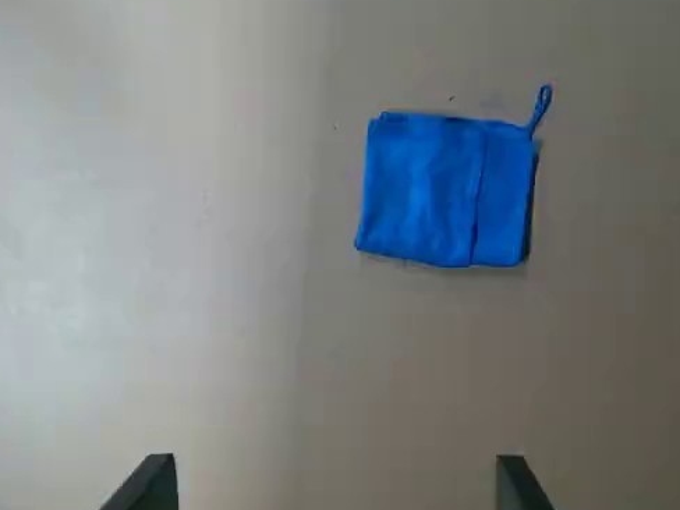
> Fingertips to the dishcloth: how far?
0.433 m
